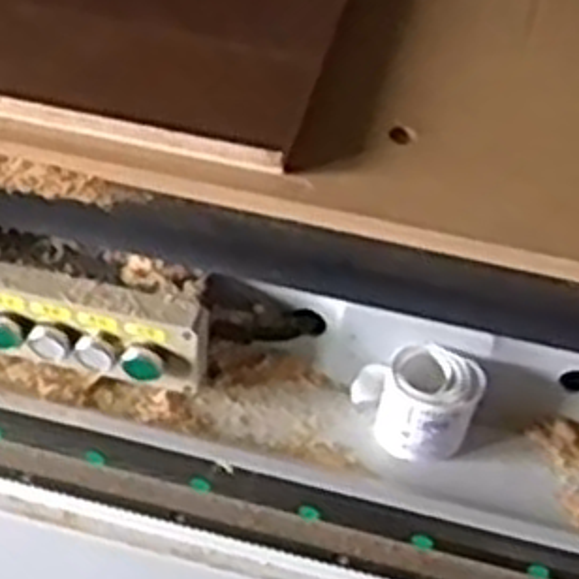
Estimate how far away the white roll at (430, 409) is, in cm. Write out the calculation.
Edge pixels: (447, 348), (401, 459)
Actual span ≈ 7.9 cm
Apparent span = √((447 − 401)² + (459 − 348)²) = 120 px
Focal length ≈ 1270 px
Distance = focal length × actual span / apparent span = 1270 × 7.9 / 120 = 83.6 cm
